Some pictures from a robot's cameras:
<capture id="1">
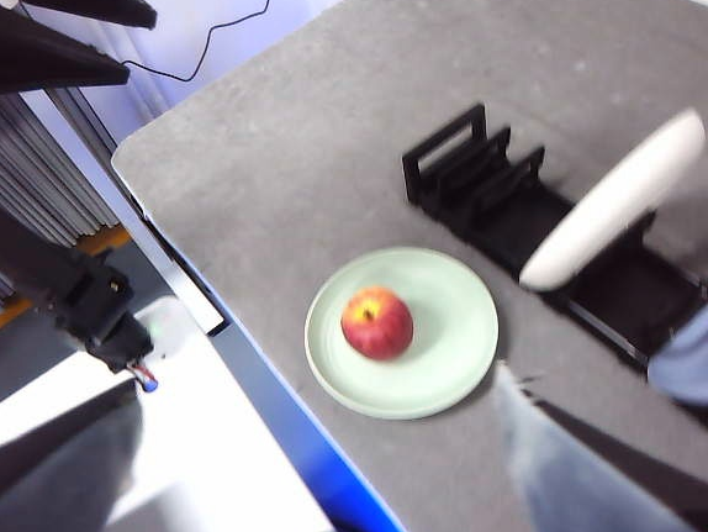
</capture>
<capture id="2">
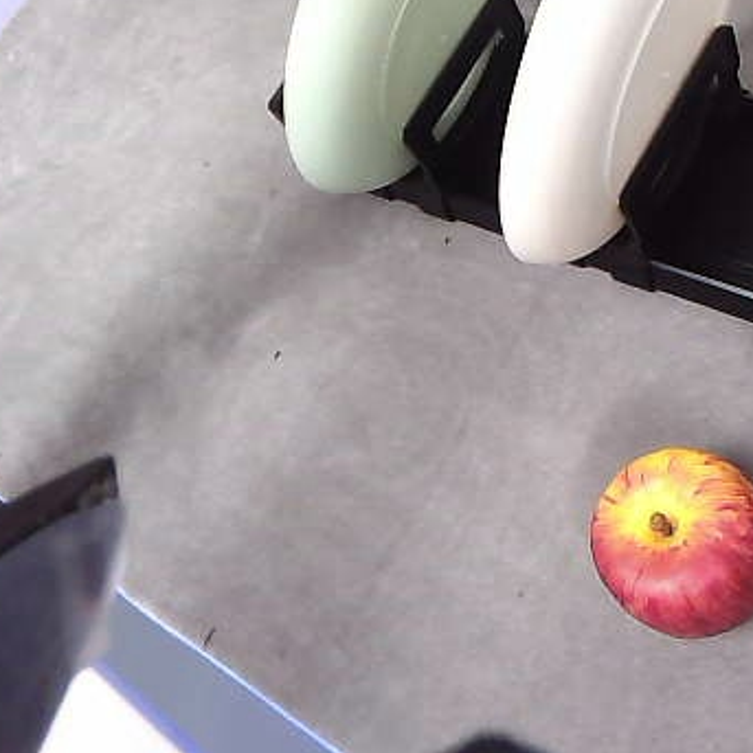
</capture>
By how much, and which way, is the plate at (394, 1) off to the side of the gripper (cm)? Left 3.6 centimeters.
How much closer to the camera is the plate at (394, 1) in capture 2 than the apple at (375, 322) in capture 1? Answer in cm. 9.2 centimeters.
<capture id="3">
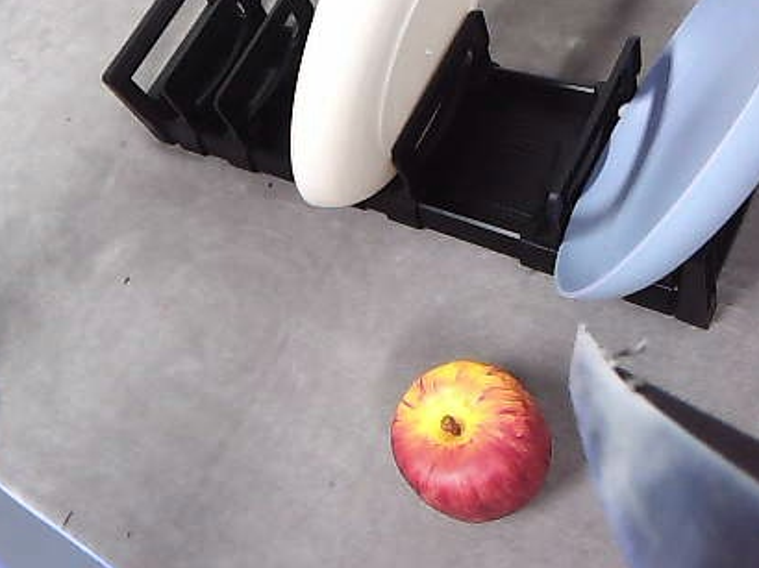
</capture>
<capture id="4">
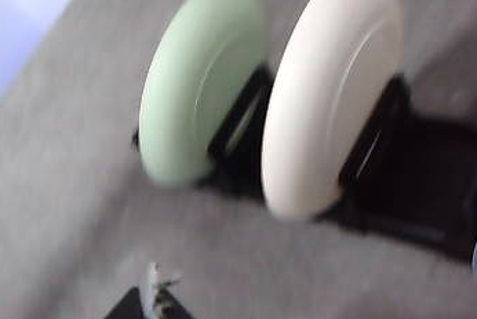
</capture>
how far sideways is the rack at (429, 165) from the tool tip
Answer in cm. Right 23.0 centimeters.
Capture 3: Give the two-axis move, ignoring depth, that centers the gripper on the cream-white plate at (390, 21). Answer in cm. Right 4.4 centimeters, up 1.7 centimeters.
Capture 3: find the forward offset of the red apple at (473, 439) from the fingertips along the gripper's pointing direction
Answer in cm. 19.7 centimeters.
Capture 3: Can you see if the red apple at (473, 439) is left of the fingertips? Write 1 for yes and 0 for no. 0
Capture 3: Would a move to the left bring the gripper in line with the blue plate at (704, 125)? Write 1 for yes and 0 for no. 0
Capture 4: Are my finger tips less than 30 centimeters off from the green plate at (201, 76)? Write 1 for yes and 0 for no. 0
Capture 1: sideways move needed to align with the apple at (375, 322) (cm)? Right 5.2 centimeters.
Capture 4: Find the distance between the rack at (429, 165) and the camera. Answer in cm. 51.2 centimeters.
